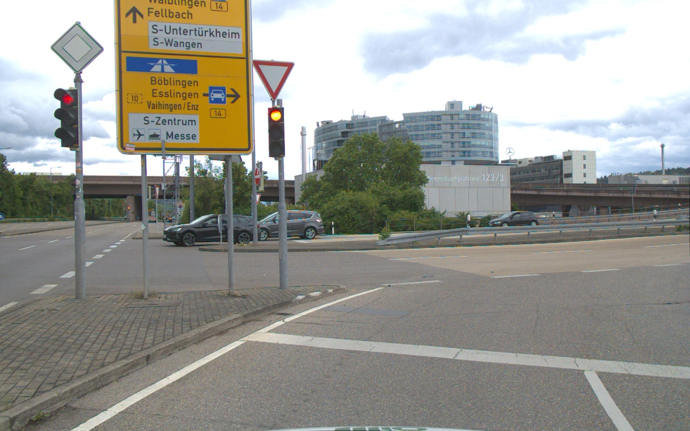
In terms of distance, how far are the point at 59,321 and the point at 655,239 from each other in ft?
90.5

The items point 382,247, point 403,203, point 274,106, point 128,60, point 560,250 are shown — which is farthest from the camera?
point 403,203

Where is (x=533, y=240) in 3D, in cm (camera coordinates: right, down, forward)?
(866, 130, 2755)

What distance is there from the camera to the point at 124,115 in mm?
9661

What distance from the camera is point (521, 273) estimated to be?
14.7 metres

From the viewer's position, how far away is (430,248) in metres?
24.6

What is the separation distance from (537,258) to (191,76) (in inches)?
519

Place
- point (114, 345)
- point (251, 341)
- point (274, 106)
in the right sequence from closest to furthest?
1. point (114, 345)
2. point (251, 341)
3. point (274, 106)

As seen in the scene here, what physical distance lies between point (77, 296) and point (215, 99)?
411 centimetres

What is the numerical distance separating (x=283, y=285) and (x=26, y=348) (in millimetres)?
7337

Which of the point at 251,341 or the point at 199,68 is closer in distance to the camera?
the point at 251,341

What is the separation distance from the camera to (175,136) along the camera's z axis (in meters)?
9.90

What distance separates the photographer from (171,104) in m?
9.90

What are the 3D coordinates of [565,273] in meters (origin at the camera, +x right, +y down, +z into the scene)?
(5.51, 1.49, 14.86)

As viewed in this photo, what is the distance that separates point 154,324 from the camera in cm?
720

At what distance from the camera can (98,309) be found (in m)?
8.59

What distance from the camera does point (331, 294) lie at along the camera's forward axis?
11.0 metres

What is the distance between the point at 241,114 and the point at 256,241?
16.6 meters

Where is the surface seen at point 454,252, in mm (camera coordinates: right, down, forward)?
(3979, 1486, 22362)

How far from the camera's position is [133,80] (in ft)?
31.8

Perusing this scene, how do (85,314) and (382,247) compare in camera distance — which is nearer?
(85,314)

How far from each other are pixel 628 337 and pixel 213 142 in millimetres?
7013

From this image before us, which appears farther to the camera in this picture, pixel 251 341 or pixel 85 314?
pixel 85 314
